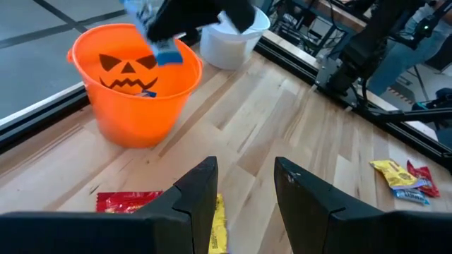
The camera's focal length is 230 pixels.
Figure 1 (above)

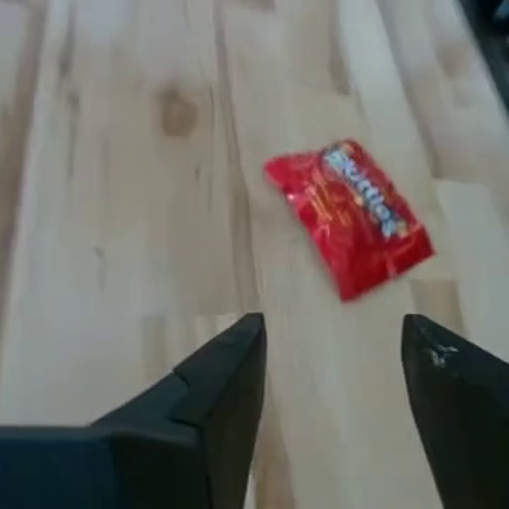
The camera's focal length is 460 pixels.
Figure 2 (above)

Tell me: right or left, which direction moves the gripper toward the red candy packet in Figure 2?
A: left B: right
B
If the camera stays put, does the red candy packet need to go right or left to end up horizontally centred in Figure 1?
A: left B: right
B
